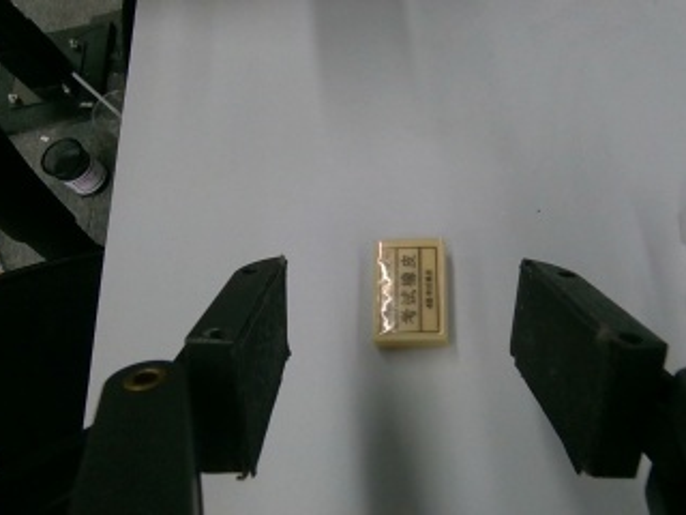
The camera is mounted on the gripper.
What depth does the camera see the small cream eraser at in centimeters? Answer: 14.5
From end to end, how long is the small cream eraser in centimeters? Answer: 3.3
Determine whether the small cream eraser is narrower than 4 cm. Reply YES or NO. Answer: YES
